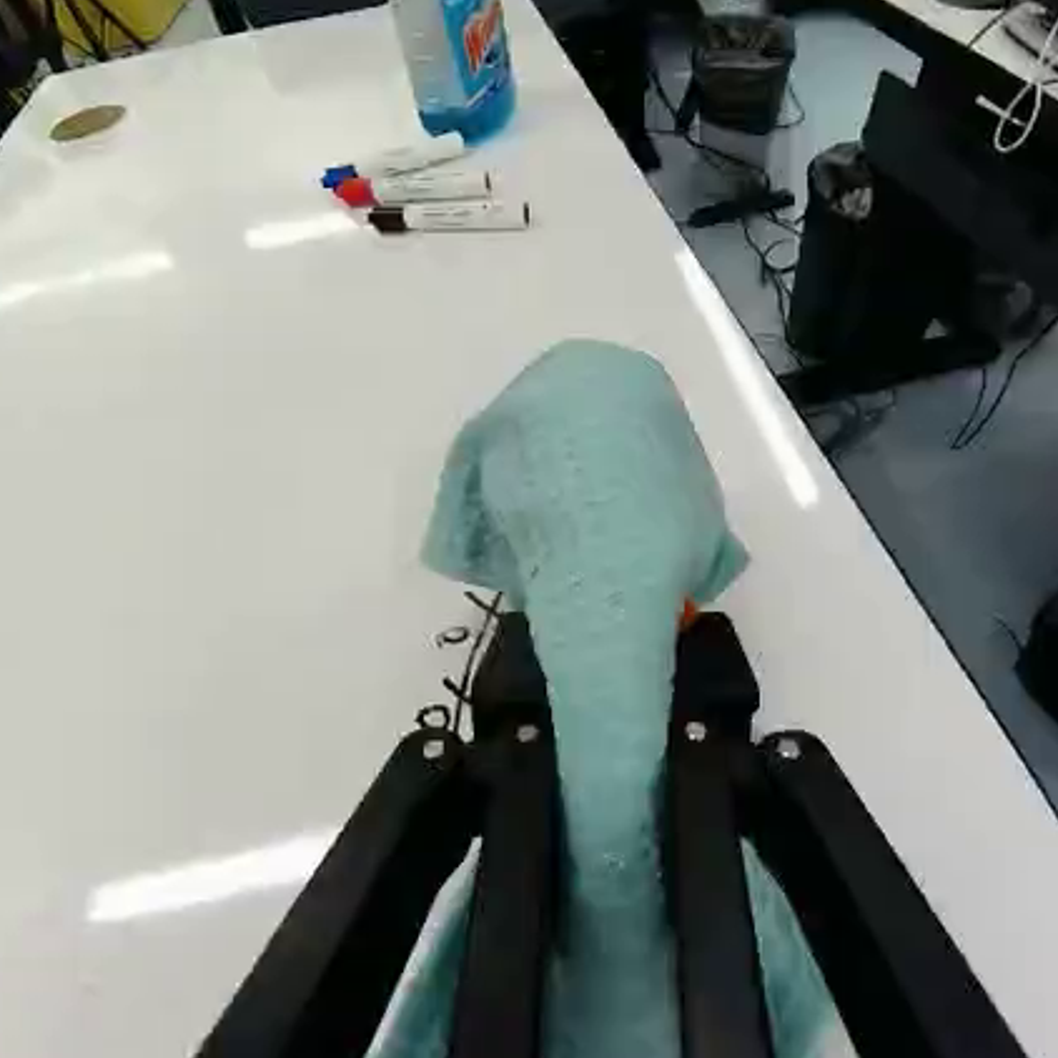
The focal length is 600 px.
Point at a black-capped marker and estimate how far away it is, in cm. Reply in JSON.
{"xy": [480, 214], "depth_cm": 43.6}
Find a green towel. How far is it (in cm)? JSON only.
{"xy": [580, 507], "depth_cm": 14.7}
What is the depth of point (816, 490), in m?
0.298
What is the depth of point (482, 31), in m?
0.480
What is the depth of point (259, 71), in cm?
65.7
